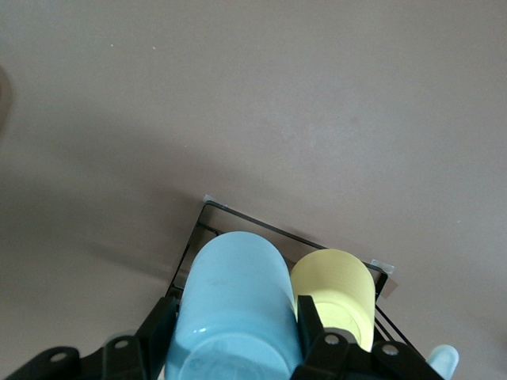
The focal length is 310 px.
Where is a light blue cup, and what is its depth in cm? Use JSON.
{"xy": [236, 330], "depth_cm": 11.4}
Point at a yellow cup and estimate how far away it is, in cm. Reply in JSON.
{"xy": [331, 276], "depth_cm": 23.2}
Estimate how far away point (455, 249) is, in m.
0.374
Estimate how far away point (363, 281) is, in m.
0.241
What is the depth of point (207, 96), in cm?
31.6
